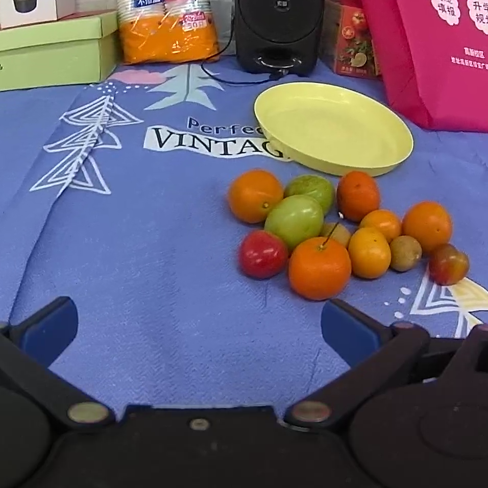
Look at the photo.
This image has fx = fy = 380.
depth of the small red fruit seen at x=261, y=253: 24.0 cm.
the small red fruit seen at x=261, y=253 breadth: 3.2 cm.
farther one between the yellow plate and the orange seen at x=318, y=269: The yellow plate.
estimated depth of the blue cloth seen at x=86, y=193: 31.4 cm.
